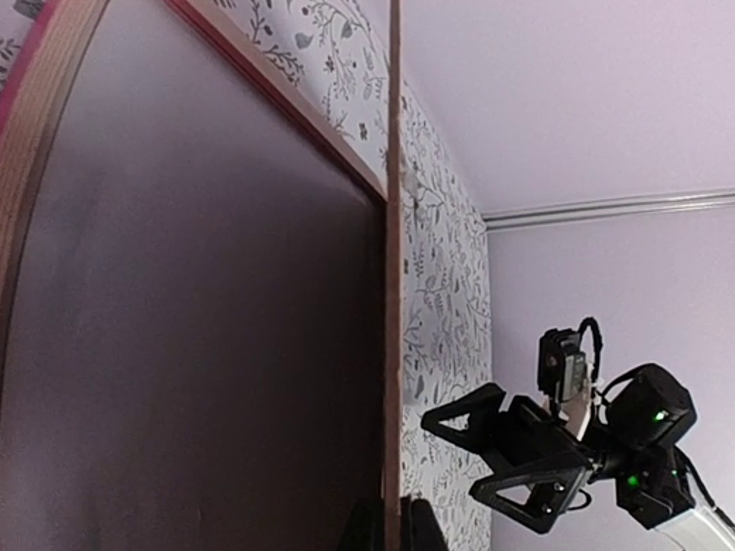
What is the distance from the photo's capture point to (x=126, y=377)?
0.536ft

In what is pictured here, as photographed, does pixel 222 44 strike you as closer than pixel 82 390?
No

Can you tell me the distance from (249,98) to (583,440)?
14.61 inches

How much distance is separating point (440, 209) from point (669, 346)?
23.00 inches

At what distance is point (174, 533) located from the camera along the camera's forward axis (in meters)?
0.172

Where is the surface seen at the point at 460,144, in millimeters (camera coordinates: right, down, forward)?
(146, -208, 736)

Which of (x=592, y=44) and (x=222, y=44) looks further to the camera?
(x=592, y=44)

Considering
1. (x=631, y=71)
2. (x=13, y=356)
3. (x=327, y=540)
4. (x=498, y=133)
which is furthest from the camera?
(x=498, y=133)

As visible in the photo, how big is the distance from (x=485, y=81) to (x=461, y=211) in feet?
0.758

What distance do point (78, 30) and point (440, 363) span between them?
1.648 feet

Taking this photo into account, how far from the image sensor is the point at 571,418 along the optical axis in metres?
0.351

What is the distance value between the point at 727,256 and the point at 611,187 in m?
0.300

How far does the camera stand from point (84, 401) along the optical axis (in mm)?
143

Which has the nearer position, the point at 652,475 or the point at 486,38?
the point at 652,475

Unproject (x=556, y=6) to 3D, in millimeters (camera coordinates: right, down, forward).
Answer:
(202, -294, 440)

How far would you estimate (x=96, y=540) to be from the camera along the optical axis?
0.134m

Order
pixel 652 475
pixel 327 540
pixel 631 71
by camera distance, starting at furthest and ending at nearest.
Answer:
pixel 631 71, pixel 652 475, pixel 327 540

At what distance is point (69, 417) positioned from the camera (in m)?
0.136

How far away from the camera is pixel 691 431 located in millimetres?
761

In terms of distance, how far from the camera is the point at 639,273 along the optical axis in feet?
2.879

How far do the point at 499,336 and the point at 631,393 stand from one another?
1.916 ft

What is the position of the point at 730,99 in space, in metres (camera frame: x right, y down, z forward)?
(0.541, -0.266, 0.547)

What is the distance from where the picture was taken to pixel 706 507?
1.214ft
